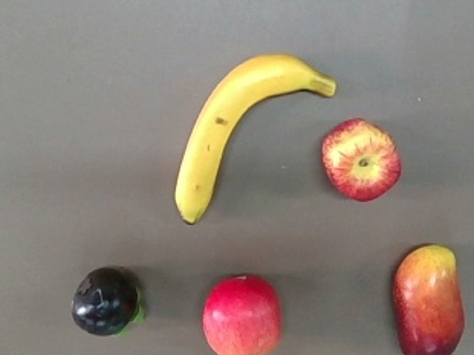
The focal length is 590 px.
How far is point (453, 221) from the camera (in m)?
0.593
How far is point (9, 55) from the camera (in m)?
0.555
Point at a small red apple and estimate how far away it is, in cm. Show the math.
Pixel: (360, 158)
Edge pixels: (342, 122), (378, 195)
Apparent size = sqrt((378 - 342)^2 + (195 - 122)^2) = 81 px
True size ≈ 7.2 cm
Depth = focal length * true size / apparent size = 590 * 7.2 / 81 = 52.4 cm
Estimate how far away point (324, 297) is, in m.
0.605
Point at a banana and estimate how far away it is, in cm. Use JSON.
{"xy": [268, 75], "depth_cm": 53.0}
